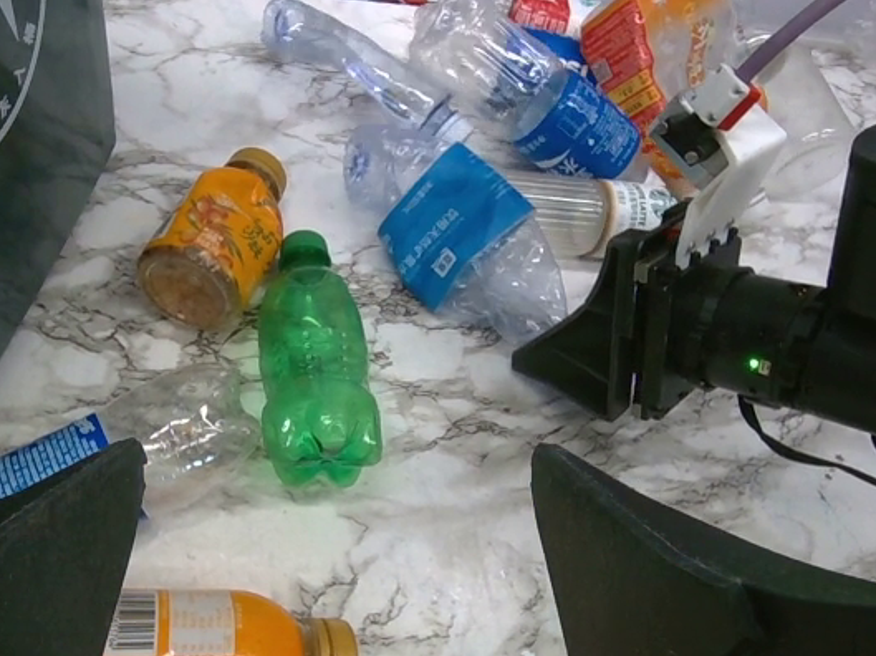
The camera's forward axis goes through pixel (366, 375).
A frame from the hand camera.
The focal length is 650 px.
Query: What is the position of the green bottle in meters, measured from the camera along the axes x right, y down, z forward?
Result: -0.021, 0.018, 0.308
